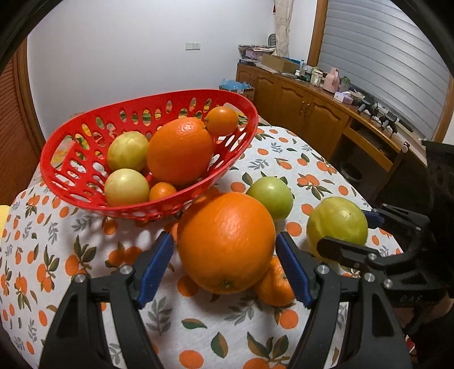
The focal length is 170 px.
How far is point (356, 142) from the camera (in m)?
0.909
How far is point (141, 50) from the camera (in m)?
1.225
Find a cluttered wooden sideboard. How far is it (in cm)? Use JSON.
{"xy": [312, 108], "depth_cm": 115.6}
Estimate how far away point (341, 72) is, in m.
1.116
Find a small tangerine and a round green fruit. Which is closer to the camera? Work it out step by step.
Small tangerine: pixel (273, 287), depth ~ 11.9 cm
Round green fruit: pixel (271, 199), depth ~ 16.8 cm
Compare the depths: 11.9 < 16.8
Closer to the camera: small tangerine
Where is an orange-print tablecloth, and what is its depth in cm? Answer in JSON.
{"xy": [198, 326], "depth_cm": 11.6}
